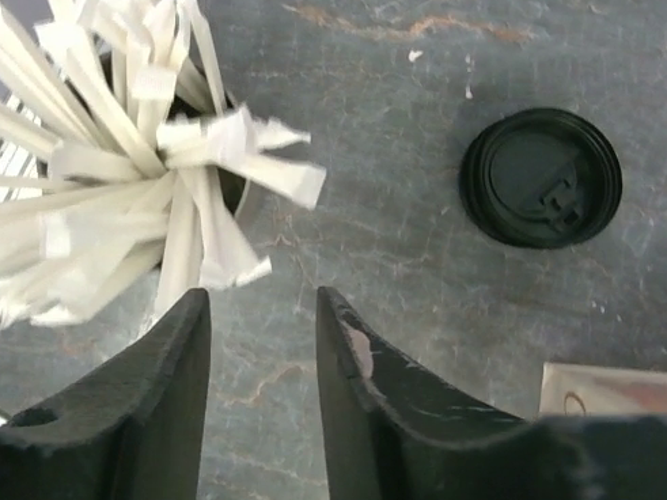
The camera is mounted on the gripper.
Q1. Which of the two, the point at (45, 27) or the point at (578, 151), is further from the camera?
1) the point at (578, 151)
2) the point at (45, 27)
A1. 1

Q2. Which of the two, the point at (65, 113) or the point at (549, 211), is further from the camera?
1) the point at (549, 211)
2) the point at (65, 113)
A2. 1

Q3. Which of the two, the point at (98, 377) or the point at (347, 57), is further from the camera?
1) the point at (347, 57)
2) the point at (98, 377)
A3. 1

